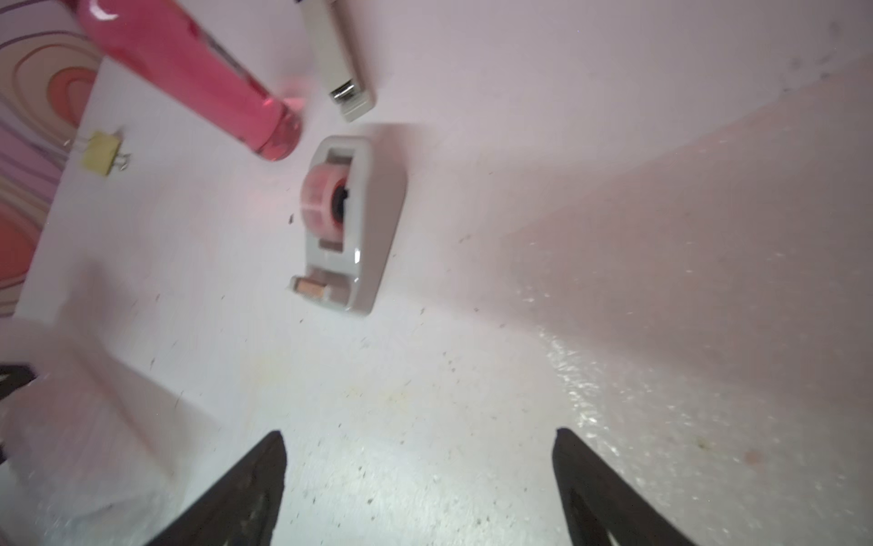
how far forward must the claw go to be level with the bottle located at (x=143, y=32)
A rough figure will do.
Answer:
15 centimetres
Relative to the gripper's current aim, how far over and up or down is the bottle located at (x=143, y=32)? A rough figure will do.
Answer:
left by 17 centimetres; up by 13 centimetres
